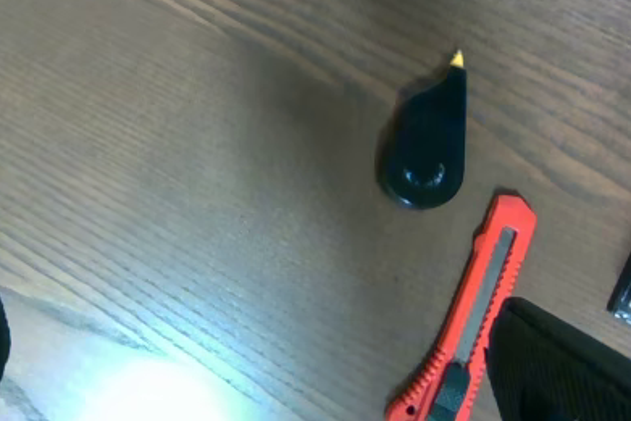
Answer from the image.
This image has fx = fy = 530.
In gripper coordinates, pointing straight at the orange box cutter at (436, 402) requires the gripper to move down.
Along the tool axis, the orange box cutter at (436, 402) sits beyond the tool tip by 114 millimeters.
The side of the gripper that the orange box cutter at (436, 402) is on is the right.
